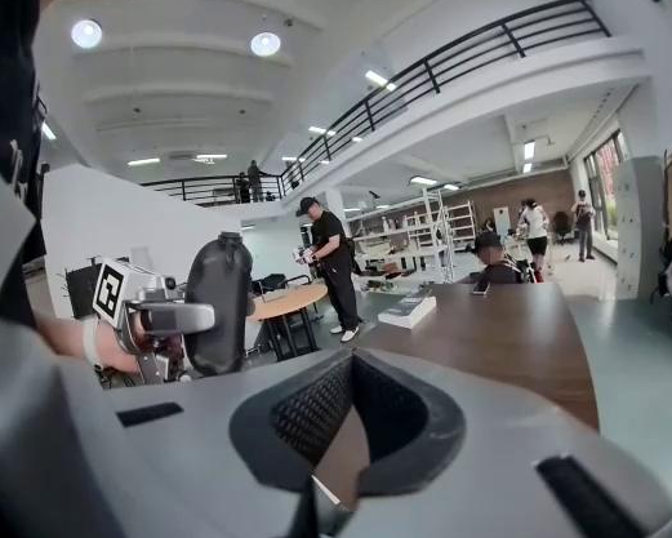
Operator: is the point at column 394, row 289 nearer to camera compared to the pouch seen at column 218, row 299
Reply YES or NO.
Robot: NO
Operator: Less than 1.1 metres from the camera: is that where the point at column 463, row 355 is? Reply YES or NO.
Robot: YES
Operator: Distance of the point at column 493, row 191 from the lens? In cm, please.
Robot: 449.5 centimetres
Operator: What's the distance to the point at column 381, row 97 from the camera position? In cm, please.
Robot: 267.9 centimetres
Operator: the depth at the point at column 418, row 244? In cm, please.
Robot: 324.4 centimetres
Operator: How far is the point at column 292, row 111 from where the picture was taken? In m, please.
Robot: 4.352 metres
